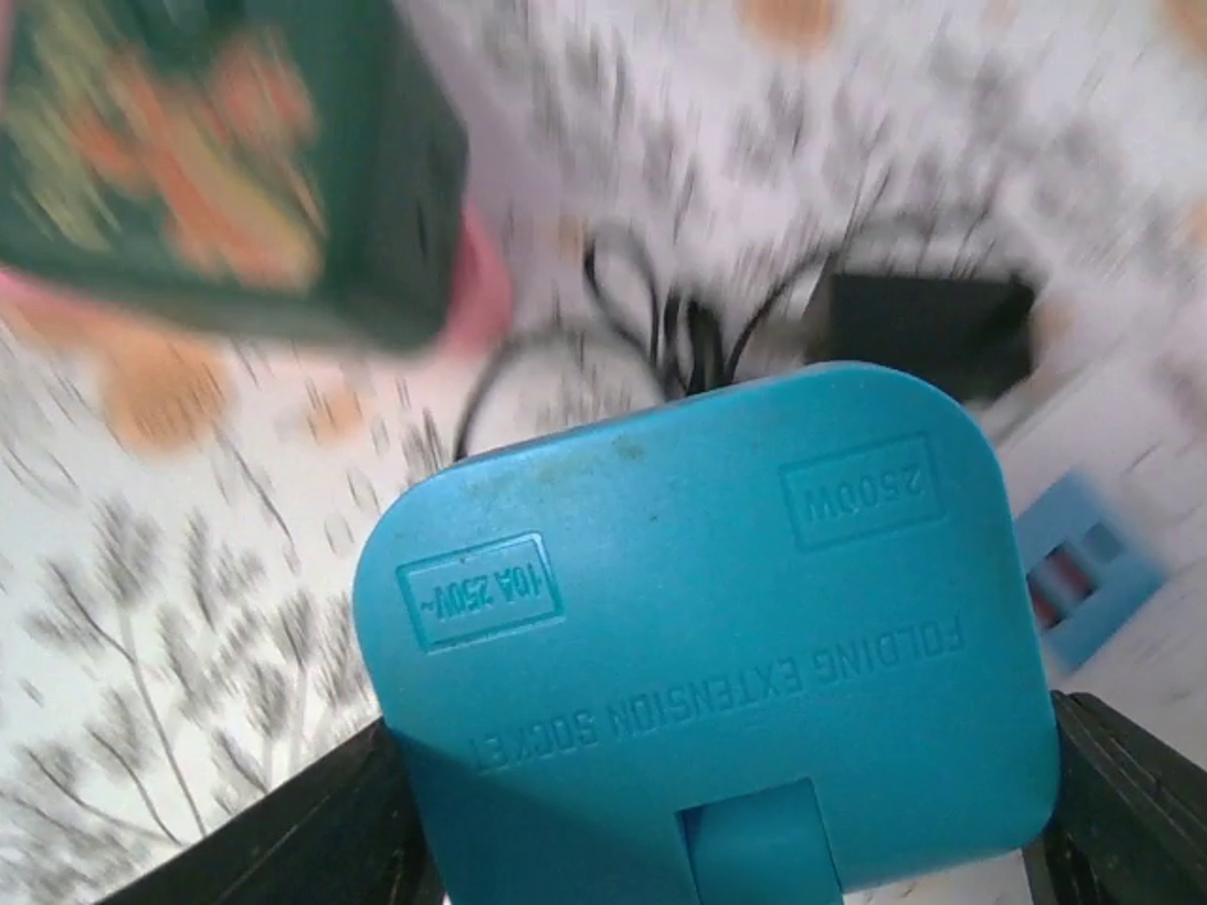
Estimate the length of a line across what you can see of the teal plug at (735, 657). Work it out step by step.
Physical span ≈ 6.3 cm
Edge pixels: (400, 741), (1024, 585)
Apparent span = √((1024 − 400)² + (741 − 585)²) = 643 px
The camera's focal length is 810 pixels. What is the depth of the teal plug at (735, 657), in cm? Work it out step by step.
Distance = focal length × physical span / apparent span = 810 × 6.3 / 643 = 7.9 cm
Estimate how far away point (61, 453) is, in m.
0.192
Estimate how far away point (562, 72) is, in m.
0.228
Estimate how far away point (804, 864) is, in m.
0.079
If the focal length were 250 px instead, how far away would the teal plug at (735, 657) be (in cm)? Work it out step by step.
Distance = focal length × physical span / apparent span = 250 × 6.3 / 643 = 2.4 cm
